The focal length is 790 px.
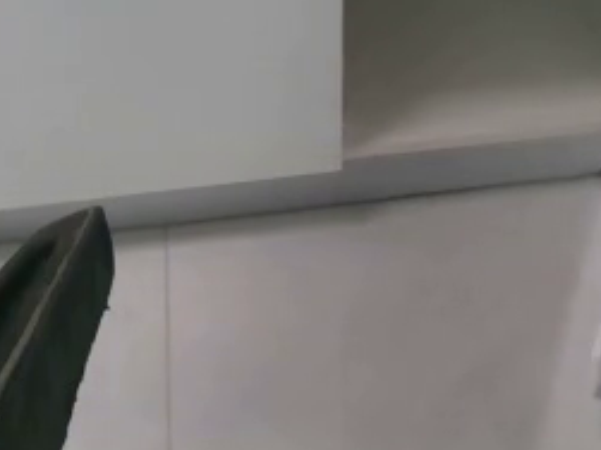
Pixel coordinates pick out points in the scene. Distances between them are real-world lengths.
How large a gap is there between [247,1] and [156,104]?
144mm

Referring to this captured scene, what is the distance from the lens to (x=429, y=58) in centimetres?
100.8

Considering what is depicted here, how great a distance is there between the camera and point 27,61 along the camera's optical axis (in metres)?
0.75

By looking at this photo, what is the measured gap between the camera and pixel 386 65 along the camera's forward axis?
1001 millimetres

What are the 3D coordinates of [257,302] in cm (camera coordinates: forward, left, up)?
(92.1, 4.9, -9.1)

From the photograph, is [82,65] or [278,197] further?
[278,197]

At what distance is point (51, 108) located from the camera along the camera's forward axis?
79.2 centimetres

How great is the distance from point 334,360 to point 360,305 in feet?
0.27

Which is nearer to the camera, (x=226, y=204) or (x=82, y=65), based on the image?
(x=82, y=65)

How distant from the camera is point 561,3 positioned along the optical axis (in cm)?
108.7

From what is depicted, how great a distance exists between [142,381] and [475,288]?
0.39 m

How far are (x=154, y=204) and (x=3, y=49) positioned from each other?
0.28 metres

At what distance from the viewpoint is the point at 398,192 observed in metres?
1.02

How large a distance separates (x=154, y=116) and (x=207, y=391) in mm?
292

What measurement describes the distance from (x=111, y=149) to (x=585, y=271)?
56.5 cm

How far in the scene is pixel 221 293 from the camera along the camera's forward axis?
93.3cm

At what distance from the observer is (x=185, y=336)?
0.89 meters

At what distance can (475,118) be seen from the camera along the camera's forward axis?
3.068 feet

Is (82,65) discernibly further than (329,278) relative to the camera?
No

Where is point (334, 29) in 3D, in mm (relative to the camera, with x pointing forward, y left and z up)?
(775, -33, 186)

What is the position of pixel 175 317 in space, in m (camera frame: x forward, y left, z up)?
(0.912, 0.141, -0.106)
